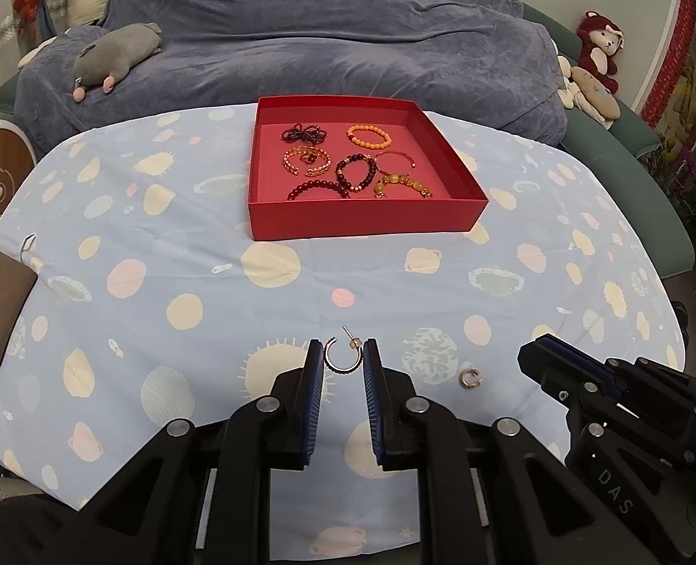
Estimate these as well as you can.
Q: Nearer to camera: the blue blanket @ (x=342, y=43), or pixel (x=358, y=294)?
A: pixel (x=358, y=294)
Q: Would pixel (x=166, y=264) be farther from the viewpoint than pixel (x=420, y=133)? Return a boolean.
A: False
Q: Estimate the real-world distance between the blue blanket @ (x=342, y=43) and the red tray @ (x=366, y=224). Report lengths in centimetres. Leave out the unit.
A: 99.1
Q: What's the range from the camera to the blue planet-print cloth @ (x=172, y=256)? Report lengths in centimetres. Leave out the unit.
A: 25.0
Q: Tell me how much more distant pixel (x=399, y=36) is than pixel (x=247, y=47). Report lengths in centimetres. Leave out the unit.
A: 13.8
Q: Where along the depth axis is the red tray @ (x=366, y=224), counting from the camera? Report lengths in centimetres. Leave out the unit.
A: 28.1
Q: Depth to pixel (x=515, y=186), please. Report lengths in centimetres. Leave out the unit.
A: 39.7
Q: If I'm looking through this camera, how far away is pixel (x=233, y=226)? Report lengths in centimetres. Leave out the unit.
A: 27.9
